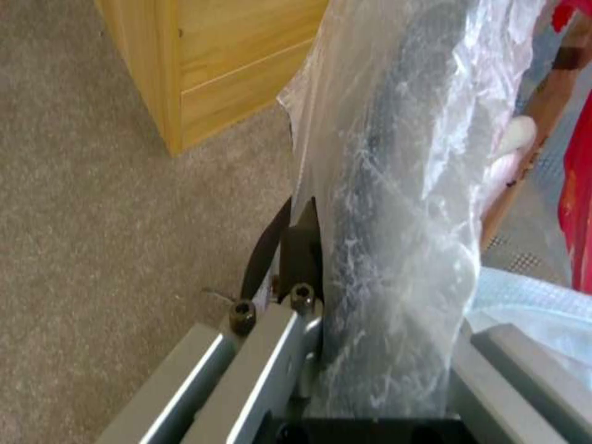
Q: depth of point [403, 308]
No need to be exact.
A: 3 in
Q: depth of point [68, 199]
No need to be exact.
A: 15 in
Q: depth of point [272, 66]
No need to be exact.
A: 18 in
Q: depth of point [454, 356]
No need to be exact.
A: 3 in
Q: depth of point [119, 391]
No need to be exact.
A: 13 in
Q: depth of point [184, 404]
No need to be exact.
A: 3 in
